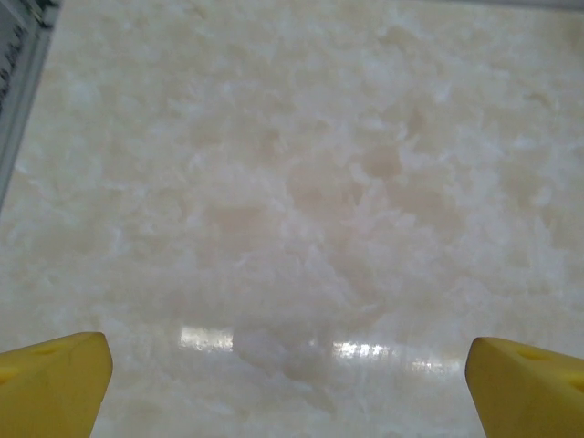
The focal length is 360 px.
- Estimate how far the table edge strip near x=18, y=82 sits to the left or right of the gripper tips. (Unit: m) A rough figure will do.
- Left 0.29 m.
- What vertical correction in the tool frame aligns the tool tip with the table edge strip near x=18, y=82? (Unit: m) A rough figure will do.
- Up 0.04 m.
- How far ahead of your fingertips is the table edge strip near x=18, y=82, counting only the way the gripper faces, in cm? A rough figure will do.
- 33 cm.
